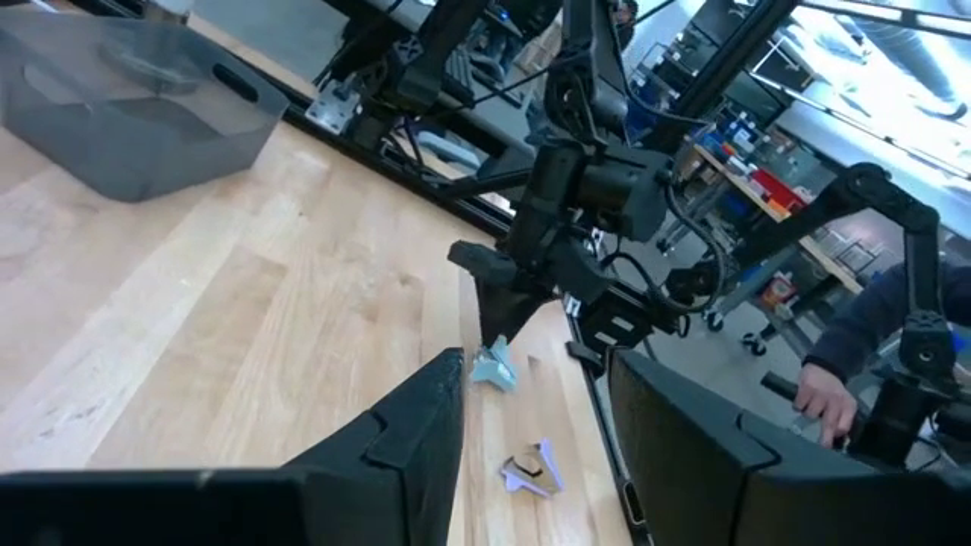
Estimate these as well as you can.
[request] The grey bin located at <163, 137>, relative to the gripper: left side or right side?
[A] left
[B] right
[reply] A
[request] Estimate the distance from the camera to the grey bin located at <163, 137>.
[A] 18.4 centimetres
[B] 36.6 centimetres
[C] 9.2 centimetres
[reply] B
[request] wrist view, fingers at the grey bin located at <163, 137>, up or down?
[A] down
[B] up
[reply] B
